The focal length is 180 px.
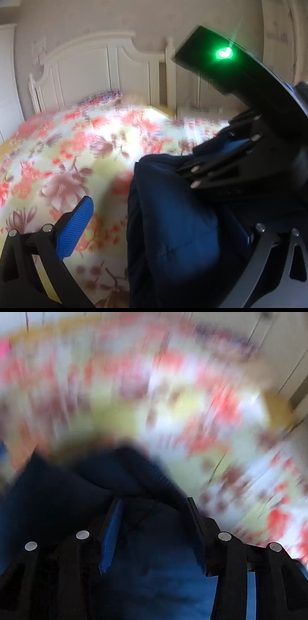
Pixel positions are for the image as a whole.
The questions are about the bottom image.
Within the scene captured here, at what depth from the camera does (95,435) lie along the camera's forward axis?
0.21 metres

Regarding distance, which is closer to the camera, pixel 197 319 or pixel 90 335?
pixel 90 335

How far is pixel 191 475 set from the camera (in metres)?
0.24

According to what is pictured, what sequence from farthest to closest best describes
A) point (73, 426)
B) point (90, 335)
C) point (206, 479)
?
1. point (90, 335)
2. point (206, 479)
3. point (73, 426)

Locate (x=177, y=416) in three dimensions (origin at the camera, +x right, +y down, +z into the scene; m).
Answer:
(0.036, -0.076, 0.260)

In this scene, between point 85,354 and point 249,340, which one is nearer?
point 85,354

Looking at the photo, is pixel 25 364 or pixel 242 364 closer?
pixel 25 364

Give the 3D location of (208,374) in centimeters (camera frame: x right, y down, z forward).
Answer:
(10.8, -17.7, 29.9)

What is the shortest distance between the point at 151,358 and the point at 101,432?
17.0 cm

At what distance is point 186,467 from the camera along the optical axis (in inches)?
9.54

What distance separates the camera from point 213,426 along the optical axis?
0.927 ft

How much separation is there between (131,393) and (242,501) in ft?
0.75

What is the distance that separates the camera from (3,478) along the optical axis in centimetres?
16.1

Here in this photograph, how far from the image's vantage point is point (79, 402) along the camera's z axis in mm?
213

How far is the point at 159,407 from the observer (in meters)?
0.25

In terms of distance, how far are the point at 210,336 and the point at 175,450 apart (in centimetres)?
70.2

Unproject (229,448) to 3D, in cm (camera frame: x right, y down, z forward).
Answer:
(12.7, -2.8, 27.5)

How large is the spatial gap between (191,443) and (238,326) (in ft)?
3.20

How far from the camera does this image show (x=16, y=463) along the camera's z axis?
0.559 ft

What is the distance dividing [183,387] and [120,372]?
0.11 m

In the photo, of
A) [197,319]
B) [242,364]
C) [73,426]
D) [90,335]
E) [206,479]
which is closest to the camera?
[73,426]

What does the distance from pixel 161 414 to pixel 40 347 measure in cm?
34.3

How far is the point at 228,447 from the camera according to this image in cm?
27.6
